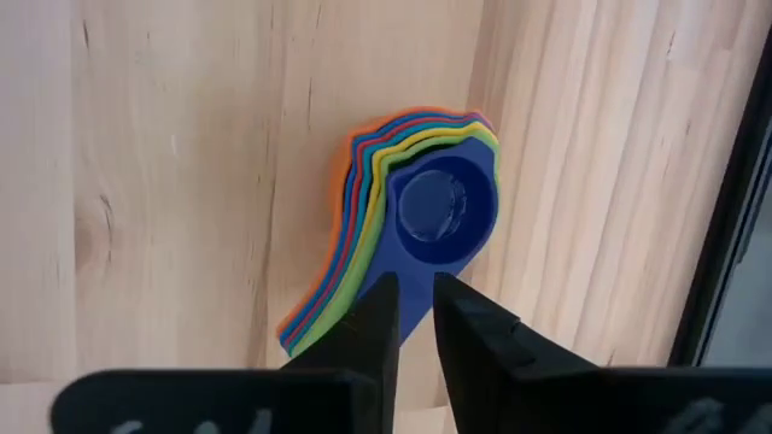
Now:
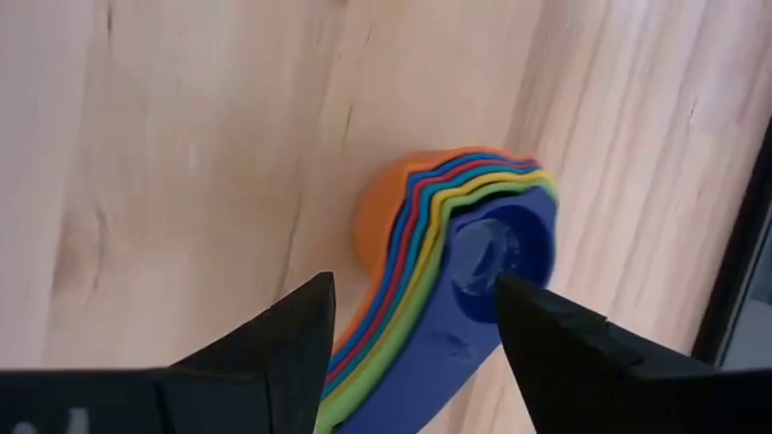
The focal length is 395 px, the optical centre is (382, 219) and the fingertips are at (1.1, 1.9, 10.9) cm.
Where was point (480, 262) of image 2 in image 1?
[430, 210]
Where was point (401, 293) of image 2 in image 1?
[354, 245]
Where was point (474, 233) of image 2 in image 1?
[417, 185]
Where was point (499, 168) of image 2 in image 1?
[436, 124]
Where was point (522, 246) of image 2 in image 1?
[467, 193]
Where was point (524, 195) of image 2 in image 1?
[459, 147]
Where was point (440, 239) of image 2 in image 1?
[382, 194]
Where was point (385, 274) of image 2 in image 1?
[341, 229]
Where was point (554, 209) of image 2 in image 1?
[492, 156]
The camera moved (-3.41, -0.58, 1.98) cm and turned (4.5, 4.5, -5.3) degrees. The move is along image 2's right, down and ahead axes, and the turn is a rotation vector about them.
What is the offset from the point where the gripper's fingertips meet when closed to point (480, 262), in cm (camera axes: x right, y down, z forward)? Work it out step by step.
Same point in image 1: (430, 210)
Lens distortion: small
Corrected for the turn = (430, 210) rotated by (-4.5, -4.5, 5.3) degrees = (398, 244)
Parallax in x = 398 − 480 = -82 px
Pixels from centre = 398 − 382 = 16 px
Depth = (focal length × move right − pixels from centre × move ahead) ÷ parallax = (395 × (-3.41) − 16 × 1.98) ÷ (-82) = (-1346.95 − 31.68) ÷ (-82) = -1378.63 ÷ (-82) = 16.8 cm
Right of the camera = (x − centre x) × depth ÷ focal length = (480 − 382) × 16.8 ÷ 395 = 4.2 cm
Down from the camera = (y − centre y) × depth ÷ focal length = (262 − 219) × 16.8 ÷ 395 = 1.8 cm
Offset = (right, down, depth) − fingertips = (4.2, 1.8, 16.8) − (1.1, 1.9, 10.9) = (3.1, -0.1, 5.9) cm
Is that point where the fingertips would close? no
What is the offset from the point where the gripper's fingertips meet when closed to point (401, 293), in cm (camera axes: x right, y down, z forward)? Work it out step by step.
Same point in image 1: (354, 245)
Lens distortion: small
Corrected for the turn = (354, 245) rotated by (-4.5, -4.5, 5.3) degrees = (318, 273)
Parallax in x = 318 − 401 = -83 px
Pixels from centre = 318 − 382 = -64 px
Depth = (focal length × move right − pixels from centre × move ahead) ÷ parallax = (395 × (-3.41) − (-64) × 1.98) ÷ (-83) = (-1346.95 − (-126.72)) ÷ (-83) = -1220.23 ÷ (-83) = 14.7 cm
Right of the camera = (x − centre x) × depth ÷ focal length = (401 − 382) × 14.7 ÷ 395 = 0.7 cm
Down from the camera = (y − centre y) × depth ÷ focal length = (293 − 219) × 14.7 ÷ 395 = 2.8 cm
Offset = (right, down, depth) − fingertips = (0.7, 2.8, 14.7) − (1.1, 1.9, 10.9) = (-0.4, 0.9, 3.8) cm
Is that point where the fingertips would close? no
